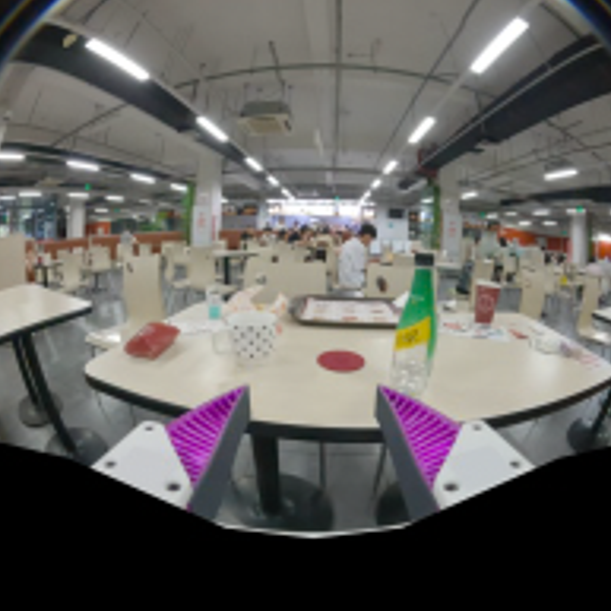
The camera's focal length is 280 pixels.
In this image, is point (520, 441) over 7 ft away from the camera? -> no
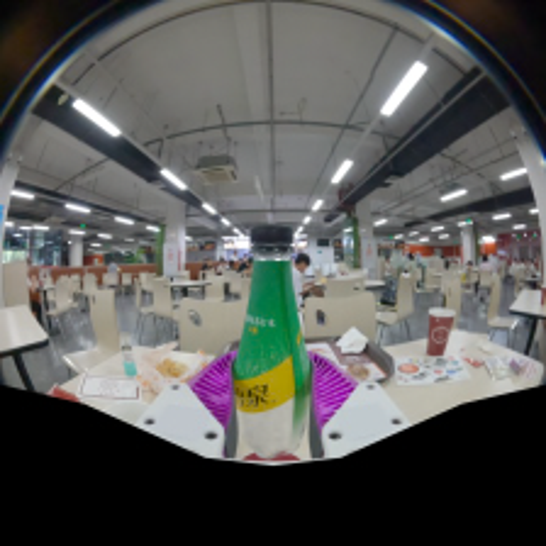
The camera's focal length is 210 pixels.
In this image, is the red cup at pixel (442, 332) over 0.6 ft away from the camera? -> yes
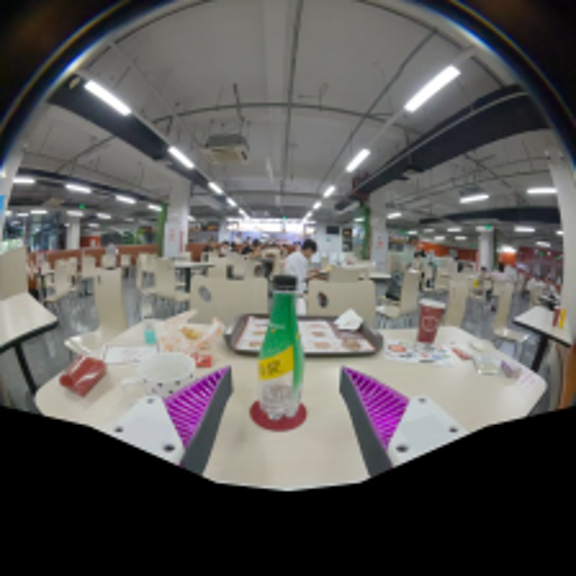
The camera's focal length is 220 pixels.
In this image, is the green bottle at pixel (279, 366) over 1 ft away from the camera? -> no
